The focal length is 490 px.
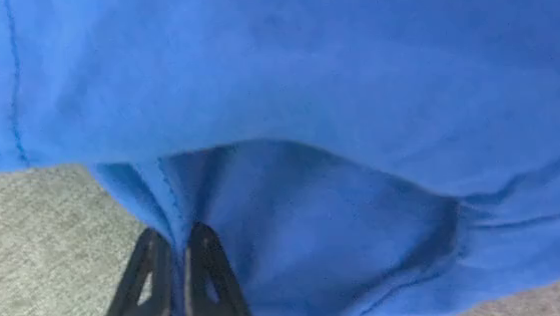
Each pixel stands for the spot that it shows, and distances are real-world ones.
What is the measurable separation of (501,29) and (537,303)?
0.065 metres

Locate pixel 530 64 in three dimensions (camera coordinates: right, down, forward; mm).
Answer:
(52, -20, 113)

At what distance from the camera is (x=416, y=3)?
0.359 feet

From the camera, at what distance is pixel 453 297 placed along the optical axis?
117 millimetres

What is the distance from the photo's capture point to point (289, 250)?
0.373 feet

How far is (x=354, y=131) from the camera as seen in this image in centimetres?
10.7

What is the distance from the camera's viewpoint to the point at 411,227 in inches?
4.62

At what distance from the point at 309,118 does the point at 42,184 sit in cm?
6.5

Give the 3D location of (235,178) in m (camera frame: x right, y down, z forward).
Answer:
(-0.010, 0.005, 0.112)

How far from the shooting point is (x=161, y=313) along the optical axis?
0.249 ft

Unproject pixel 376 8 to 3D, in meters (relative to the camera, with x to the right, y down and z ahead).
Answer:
(0.020, -0.031, 0.107)

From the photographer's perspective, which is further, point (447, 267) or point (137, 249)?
point (447, 267)

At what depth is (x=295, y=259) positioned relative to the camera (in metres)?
0.114

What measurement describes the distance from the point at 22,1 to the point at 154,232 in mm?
56

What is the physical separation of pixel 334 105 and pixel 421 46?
2.3 centimetres

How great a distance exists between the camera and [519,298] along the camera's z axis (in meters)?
0.126

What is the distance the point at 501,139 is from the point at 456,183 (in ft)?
0.041

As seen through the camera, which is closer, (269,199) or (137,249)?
(137,249)

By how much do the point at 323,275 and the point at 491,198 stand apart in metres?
0.040

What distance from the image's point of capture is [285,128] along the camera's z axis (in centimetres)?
10.4
